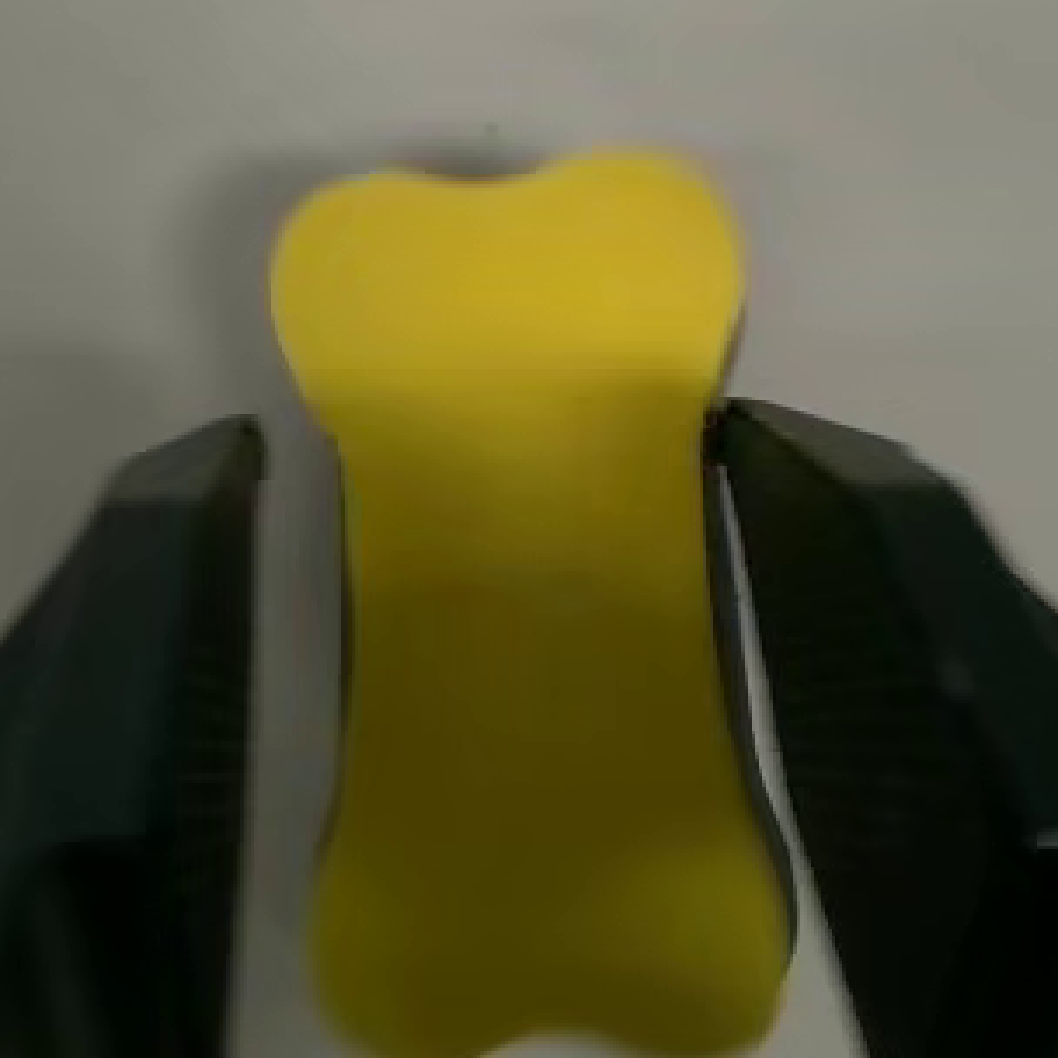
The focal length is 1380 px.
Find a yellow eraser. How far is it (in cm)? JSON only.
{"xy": [551, 861], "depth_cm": 9.2}
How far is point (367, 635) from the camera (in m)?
0.098
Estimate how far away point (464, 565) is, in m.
0.099
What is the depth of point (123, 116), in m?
0.130
